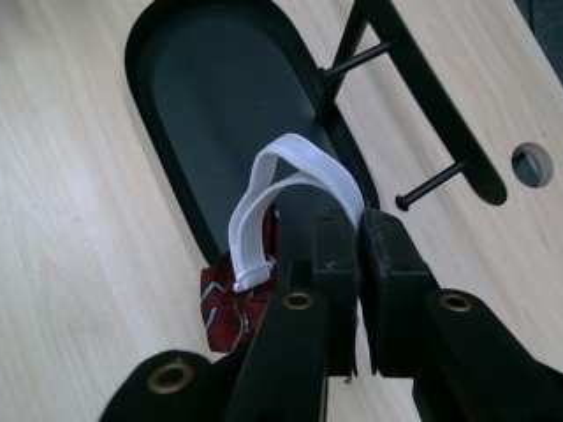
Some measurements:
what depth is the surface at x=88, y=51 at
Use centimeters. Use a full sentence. The camera sees the surface at x=88, y=51 at a depth of 35.9 cm.
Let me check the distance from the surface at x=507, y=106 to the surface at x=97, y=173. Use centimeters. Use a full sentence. Taking depth into account, the surface at x=507, y=106 and the surface at x=97, y=173 are 40.7 cm apart.
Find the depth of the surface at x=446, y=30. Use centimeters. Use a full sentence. From the lens, the surface at x=446, y=30 is about 39.4 cm away.
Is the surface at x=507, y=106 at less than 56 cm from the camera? Yes
